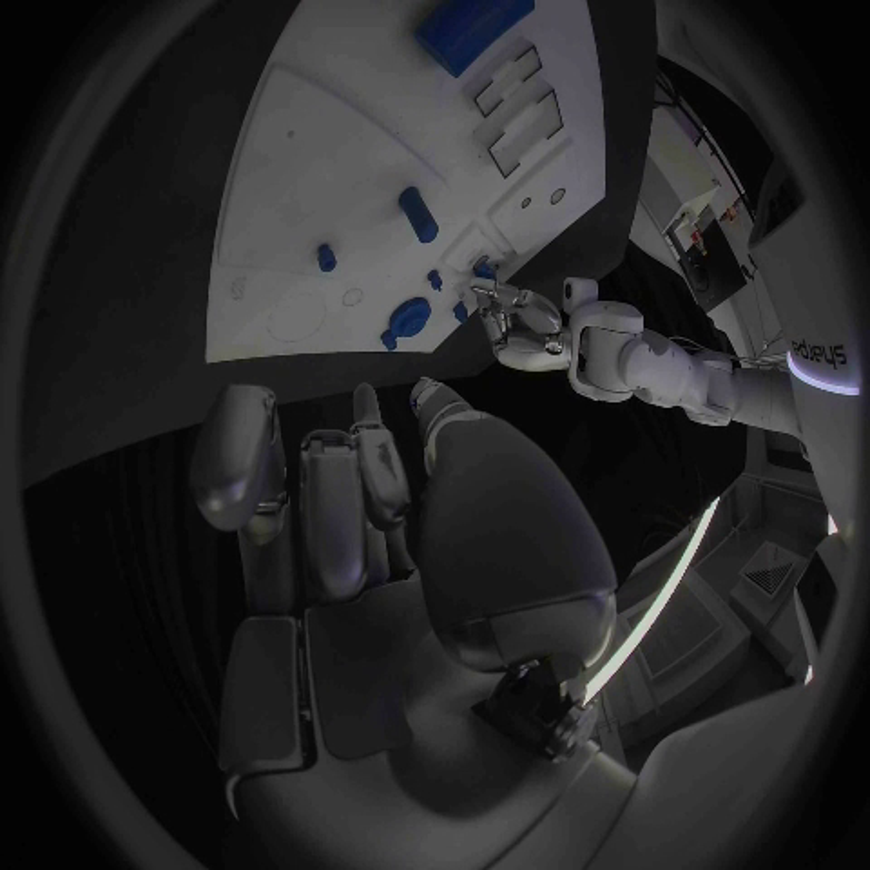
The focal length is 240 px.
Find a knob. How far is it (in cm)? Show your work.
Position in the image: (405, 325)
Edges: (392, 330), (428, 306)
Span in the image = sqrt((428 - 392)^2 + (330 - 306)^2) = 43 px
Real span ≈ 5.6 cm
Distance = focal length * real span / span in the image = 240 * 5.6 / 43 = 31.3 cm
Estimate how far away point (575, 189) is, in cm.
20.6
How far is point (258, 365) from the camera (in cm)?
24.0
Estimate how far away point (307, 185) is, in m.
0.108
